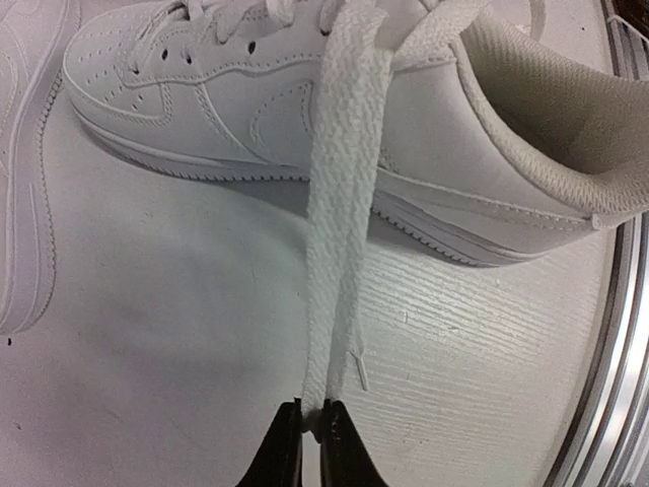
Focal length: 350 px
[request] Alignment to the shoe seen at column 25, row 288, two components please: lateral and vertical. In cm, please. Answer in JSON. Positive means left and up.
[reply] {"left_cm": 15.5, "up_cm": 0.4}
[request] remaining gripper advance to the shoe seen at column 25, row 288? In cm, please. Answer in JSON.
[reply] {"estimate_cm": 4.9}
